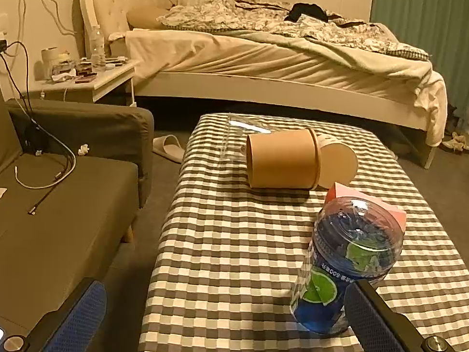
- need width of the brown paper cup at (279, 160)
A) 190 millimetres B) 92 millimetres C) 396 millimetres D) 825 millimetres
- B)
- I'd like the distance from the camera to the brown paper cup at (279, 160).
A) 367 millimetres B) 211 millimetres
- A)
